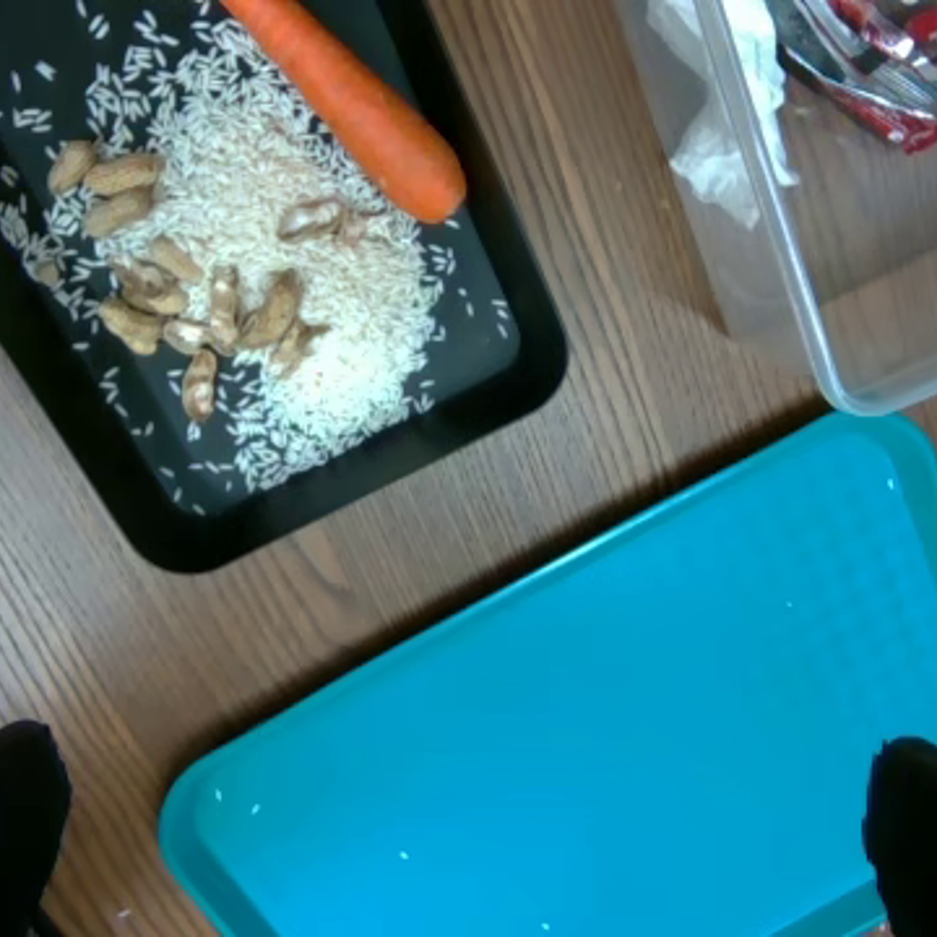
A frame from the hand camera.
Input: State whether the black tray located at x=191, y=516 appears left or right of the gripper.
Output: left
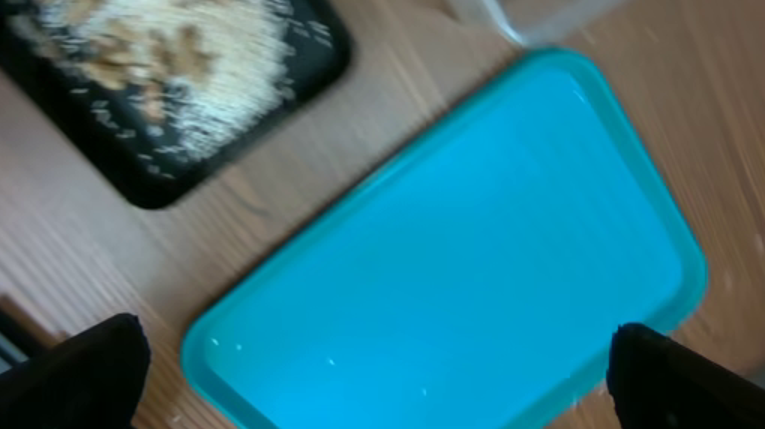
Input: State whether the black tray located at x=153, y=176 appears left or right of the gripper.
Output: left
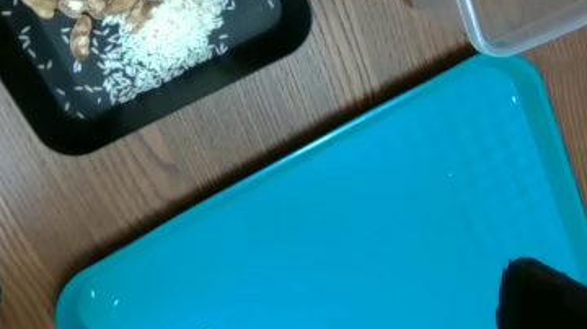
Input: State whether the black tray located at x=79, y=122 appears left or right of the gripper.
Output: left
